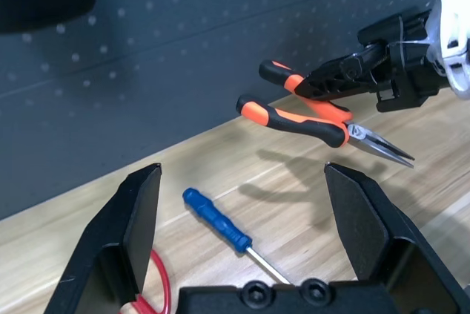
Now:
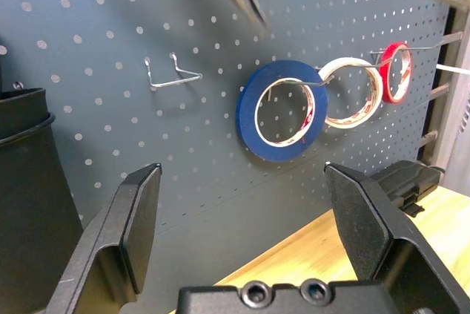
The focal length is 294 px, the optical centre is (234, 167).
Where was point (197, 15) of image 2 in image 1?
out of view
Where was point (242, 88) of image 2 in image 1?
out of view
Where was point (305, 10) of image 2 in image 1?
out of view
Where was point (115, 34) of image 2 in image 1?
out of view
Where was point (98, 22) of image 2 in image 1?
out of view
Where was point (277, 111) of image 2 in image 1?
out of view
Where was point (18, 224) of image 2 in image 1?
out of view
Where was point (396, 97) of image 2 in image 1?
out of view
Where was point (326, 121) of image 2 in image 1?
out of view
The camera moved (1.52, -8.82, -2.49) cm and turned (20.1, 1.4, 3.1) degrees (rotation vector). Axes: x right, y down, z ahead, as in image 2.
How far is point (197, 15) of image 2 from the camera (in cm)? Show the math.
In image 1: out of view, so can't triangulate
Depth ≈ 27.1 cm
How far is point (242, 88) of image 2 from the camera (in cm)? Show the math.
In image 1: out of view, so can't triangulate
Depth ≈ 32.9 cm
